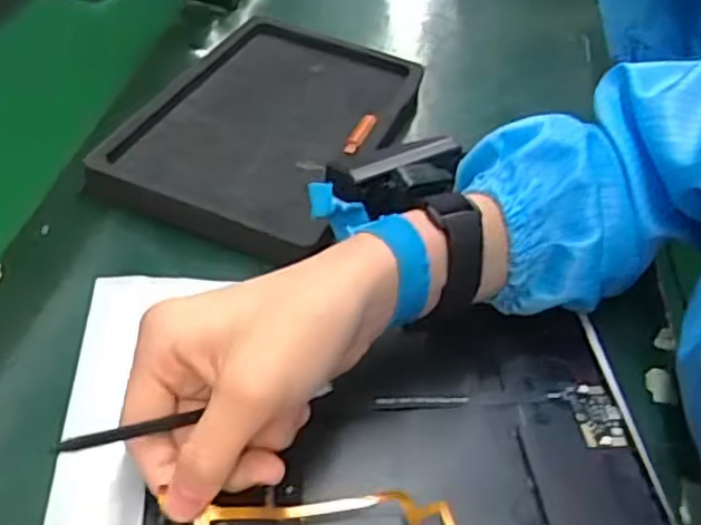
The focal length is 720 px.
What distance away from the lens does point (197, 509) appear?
0.951 ft

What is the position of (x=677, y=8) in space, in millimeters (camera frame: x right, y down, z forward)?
(444, -346, 987)

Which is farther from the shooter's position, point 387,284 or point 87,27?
point 87,27

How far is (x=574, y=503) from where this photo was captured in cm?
33.5

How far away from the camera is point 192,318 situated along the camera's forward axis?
296mm

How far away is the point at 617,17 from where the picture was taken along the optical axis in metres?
1.013

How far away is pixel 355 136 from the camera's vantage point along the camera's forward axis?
0.499 m

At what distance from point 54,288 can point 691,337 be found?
33.1cm

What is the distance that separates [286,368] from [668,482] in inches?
8.06

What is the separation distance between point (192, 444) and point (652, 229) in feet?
0.873

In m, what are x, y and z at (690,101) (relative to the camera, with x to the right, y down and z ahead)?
(0.174, -0.082, 0.371)

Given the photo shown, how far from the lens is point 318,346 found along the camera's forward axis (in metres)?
0.289

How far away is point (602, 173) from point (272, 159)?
0.214 metres

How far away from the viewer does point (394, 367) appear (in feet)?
1.315

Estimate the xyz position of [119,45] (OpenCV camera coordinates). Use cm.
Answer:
(-22.3, -21.0, 69.3)

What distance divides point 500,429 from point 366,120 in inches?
9.72

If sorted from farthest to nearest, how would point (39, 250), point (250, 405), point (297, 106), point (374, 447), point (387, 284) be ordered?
point (297, 106), point (39, 250), point (374, 447), point (387, 284), point (250, 405)

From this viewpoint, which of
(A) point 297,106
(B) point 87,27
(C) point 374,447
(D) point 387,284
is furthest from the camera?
(B) point 87,27

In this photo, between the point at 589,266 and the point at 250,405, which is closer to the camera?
the point at 250,405

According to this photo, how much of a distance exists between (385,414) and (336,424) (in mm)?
26

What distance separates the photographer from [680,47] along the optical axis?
3.379 ft

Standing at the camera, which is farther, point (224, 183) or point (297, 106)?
point (297, 106)

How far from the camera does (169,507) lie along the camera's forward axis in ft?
0.952
